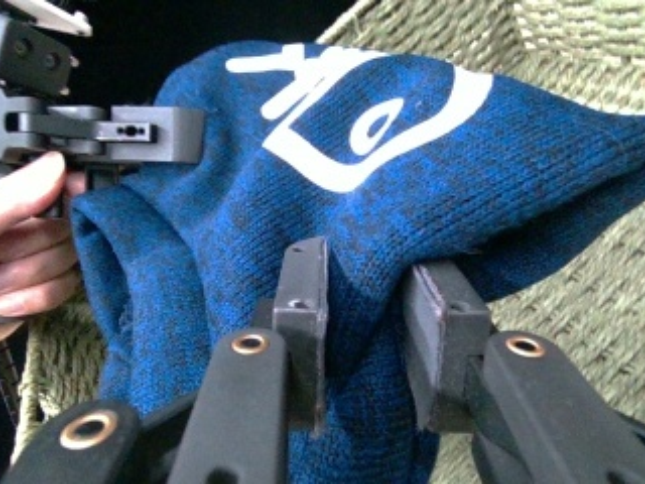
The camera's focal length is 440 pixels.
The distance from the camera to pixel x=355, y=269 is 9.1 cm.
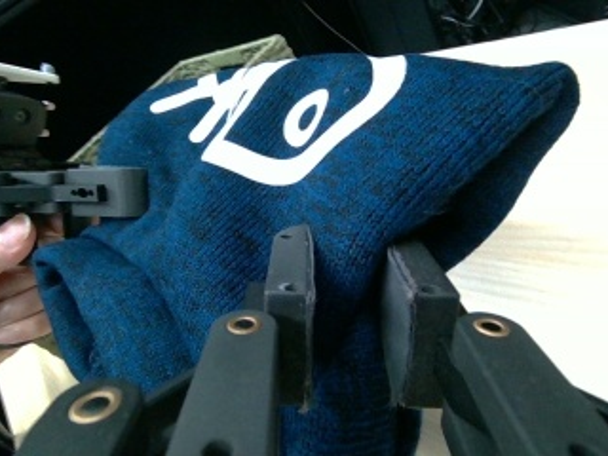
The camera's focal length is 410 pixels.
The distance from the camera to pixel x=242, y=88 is 17.4 cm.
